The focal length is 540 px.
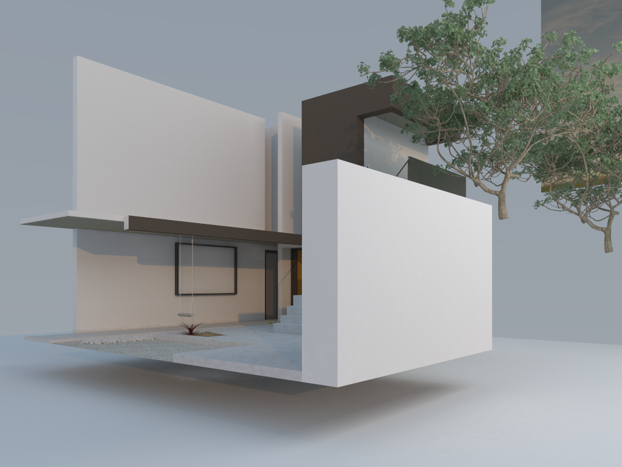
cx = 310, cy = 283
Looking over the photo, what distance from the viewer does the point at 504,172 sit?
38.7 ft

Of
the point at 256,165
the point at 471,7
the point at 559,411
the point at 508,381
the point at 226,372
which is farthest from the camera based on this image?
the point at 256,165

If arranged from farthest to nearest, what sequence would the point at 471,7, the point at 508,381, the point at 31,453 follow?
1. the point at 508,381
2. the point at 471,7
3. the point at 31,453

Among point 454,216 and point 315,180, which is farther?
point 454,216

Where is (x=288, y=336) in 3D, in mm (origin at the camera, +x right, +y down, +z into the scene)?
(-417, 957, 9820)

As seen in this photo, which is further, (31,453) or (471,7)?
(471,7)

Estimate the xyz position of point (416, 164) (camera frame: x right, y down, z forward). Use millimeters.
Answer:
(2526, -2851, 12780)

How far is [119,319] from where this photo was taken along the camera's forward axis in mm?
11973

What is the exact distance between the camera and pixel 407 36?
8.62m

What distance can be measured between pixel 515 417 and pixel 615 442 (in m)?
1.28

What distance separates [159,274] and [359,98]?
6351 mm

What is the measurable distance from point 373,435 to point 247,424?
5.12ft

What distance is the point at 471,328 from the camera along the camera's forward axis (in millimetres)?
8128

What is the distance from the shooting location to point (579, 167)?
52.1 feet

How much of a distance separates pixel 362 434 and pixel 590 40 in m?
20.8

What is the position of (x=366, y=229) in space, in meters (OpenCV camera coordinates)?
(0.62, -0.61, 5.96)

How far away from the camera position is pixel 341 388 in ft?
29.0

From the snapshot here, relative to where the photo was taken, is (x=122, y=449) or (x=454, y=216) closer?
(x=122, y=449)

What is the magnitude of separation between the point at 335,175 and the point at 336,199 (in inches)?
10.0

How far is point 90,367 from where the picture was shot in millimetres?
11034

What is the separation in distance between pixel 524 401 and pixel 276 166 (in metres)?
10.6

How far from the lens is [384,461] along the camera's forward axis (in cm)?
515

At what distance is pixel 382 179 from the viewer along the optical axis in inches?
245
